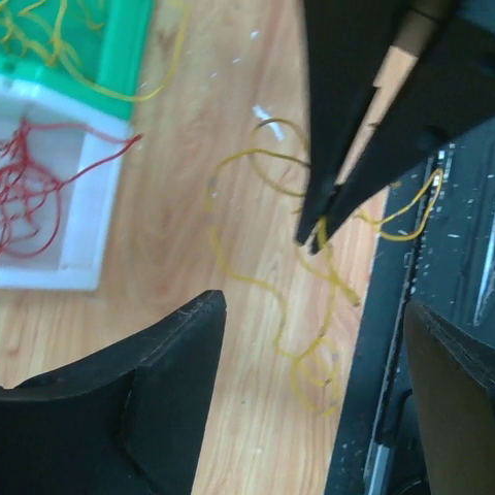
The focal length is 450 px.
Question: my fingertips and the green tray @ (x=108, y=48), less than 410 mm apart? (yes/no)
Answer: Yes.

